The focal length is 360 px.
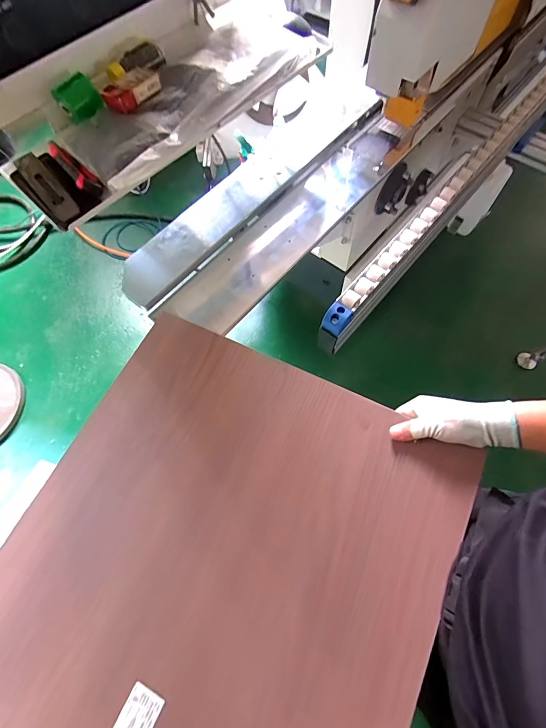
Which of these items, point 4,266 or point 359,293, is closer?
point 359,293

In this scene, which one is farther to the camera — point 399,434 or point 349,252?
point 349,252

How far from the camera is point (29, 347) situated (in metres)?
1.842

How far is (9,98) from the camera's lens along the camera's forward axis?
603mm

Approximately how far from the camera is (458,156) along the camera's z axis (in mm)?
1250

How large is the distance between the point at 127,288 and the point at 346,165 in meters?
0.628

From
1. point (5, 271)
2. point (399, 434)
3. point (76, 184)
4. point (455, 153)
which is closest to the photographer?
point (399, 434)

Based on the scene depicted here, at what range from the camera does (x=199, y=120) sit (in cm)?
57.7

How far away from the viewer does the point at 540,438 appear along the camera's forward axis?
0.449m

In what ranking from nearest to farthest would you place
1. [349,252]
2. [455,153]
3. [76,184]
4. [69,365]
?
[76,184] < [349,252] < [455,153] < [69,365]

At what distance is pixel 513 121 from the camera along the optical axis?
0.922 meters

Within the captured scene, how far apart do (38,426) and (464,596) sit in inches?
71.76

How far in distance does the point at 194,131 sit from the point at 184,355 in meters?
0.367

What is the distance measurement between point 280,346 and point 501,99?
1.472 metres

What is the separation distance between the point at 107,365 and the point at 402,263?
1.526m

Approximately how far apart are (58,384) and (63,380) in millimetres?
28

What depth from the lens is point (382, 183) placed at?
0.894m

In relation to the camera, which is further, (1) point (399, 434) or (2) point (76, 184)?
(2) point (76, 184)

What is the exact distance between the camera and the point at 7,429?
163.7 cm

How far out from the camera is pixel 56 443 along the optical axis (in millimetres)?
1591

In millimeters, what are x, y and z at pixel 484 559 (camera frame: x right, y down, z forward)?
(221, 203, 372)

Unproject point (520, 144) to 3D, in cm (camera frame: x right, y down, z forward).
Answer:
(74.8, -66.3, 107.5)

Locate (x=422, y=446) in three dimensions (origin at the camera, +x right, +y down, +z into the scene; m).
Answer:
(0.213, 0.117, 0.506)
